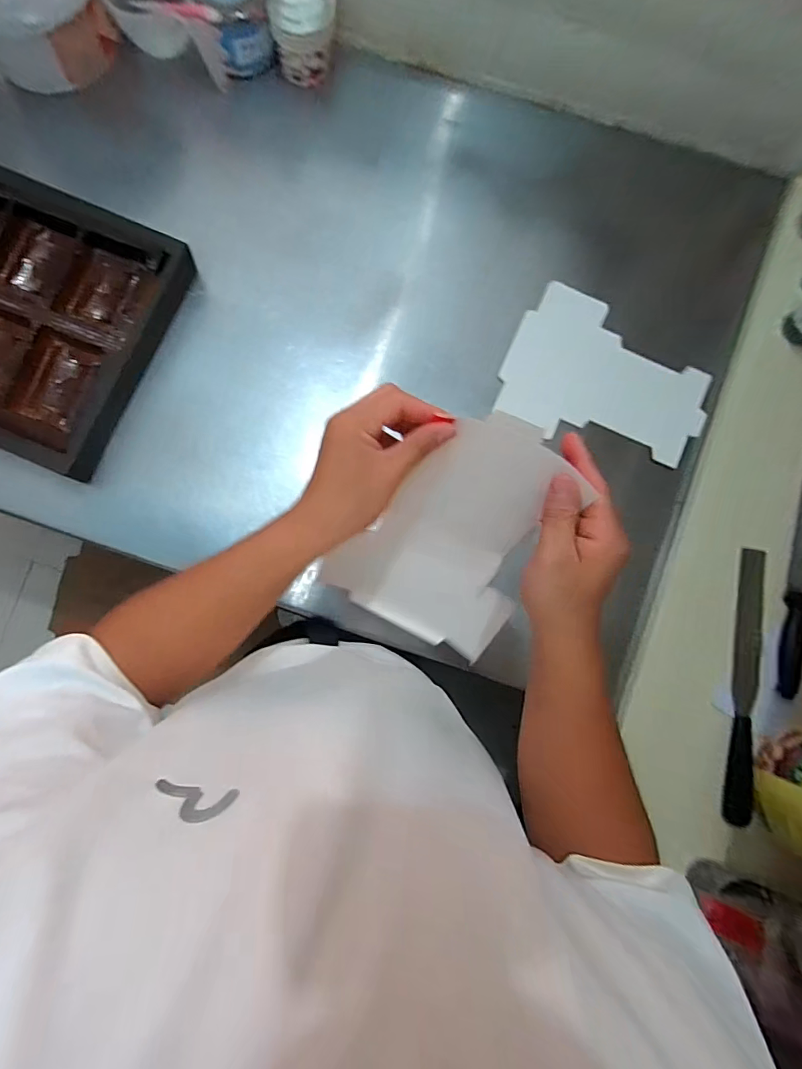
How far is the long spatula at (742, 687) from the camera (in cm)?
55.2
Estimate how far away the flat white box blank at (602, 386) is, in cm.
61.6
